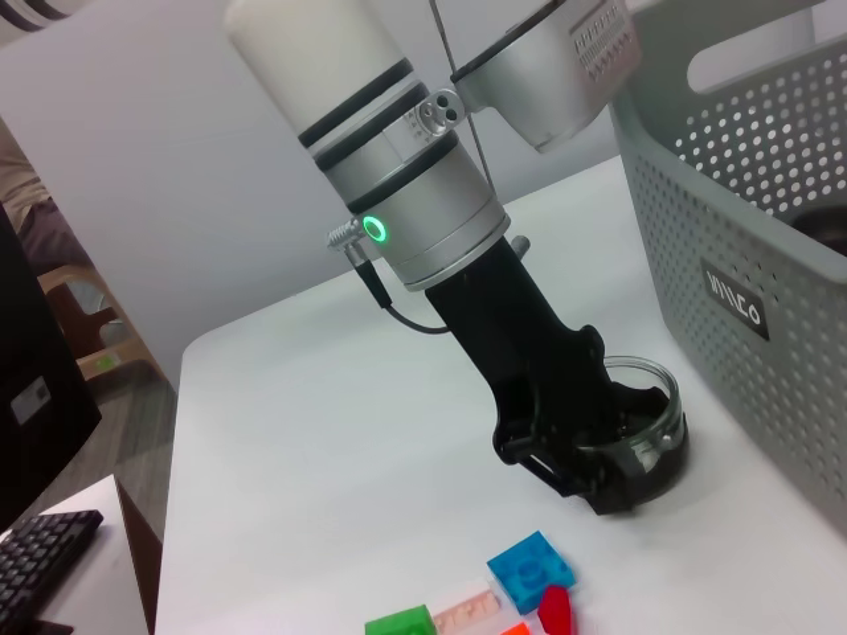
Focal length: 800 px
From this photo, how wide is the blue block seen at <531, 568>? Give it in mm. 31
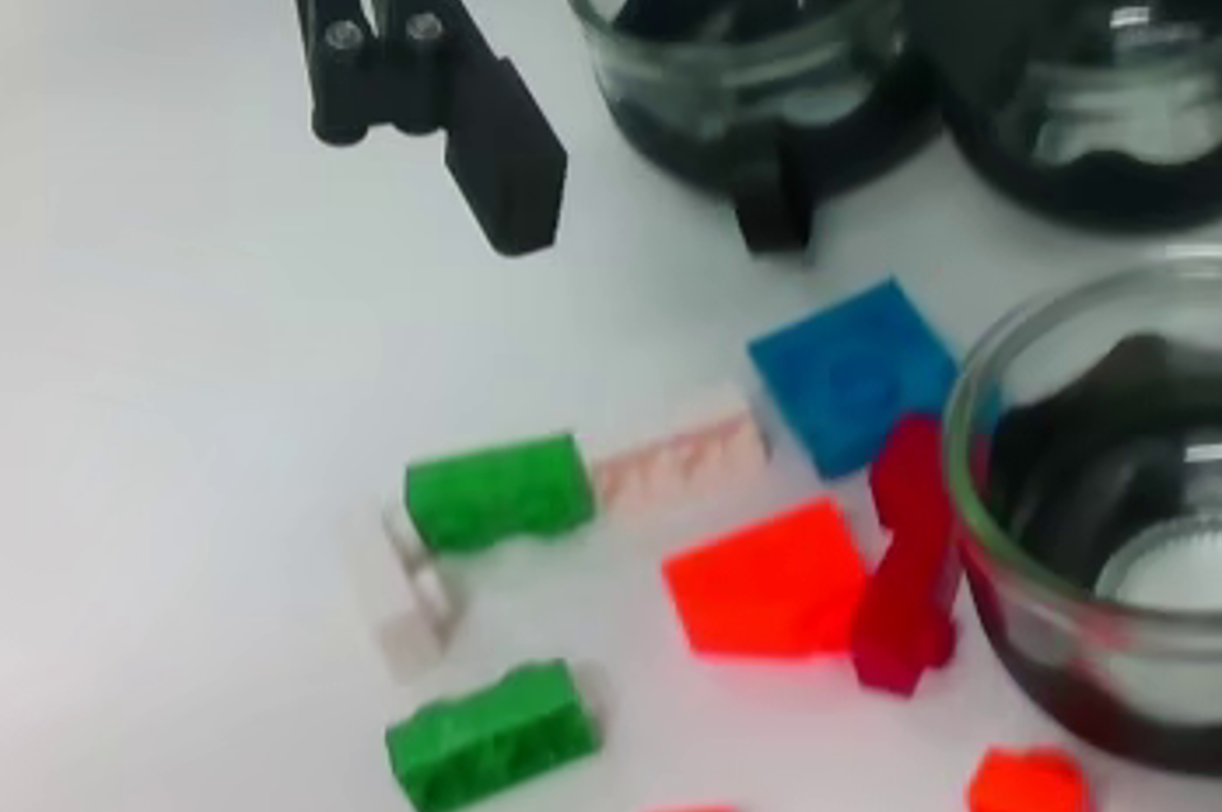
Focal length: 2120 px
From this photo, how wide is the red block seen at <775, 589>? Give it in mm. 22
